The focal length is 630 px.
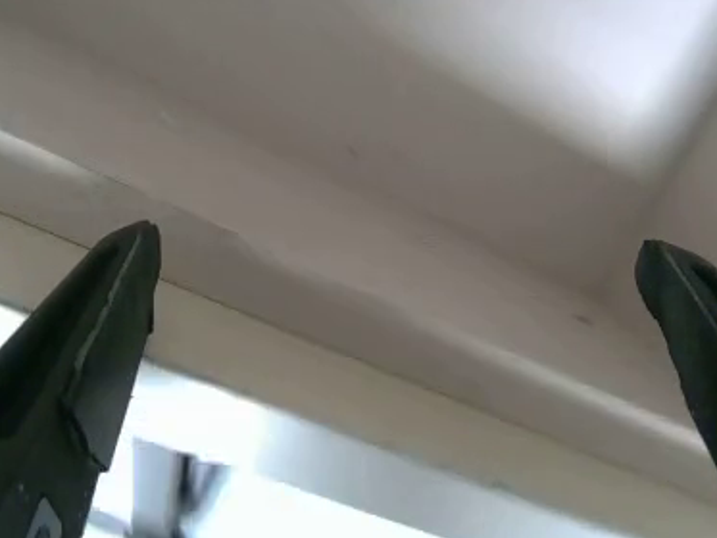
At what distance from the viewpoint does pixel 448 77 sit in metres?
0.252

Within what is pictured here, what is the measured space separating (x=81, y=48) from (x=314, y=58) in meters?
0.086

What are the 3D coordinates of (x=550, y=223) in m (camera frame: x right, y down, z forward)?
(0.086, -0.020, 0.280)

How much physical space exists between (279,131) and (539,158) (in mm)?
111

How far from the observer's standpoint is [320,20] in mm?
236

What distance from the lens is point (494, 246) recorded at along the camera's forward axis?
0.917ft

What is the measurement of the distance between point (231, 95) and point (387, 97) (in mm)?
61

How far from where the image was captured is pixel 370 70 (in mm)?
246

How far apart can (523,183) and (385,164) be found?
0.203 ft

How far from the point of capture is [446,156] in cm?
26.5

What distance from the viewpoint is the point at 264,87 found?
245 millimetres

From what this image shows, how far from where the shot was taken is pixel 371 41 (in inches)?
9.50

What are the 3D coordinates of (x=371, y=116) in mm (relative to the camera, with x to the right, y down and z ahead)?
(5, -62, 254)

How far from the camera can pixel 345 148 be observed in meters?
0.258

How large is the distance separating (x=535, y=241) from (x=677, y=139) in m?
0.073

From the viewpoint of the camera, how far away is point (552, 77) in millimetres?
256

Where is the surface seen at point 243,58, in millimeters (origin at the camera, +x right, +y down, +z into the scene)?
(-44, -80, 239)

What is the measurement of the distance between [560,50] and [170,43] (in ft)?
0.501
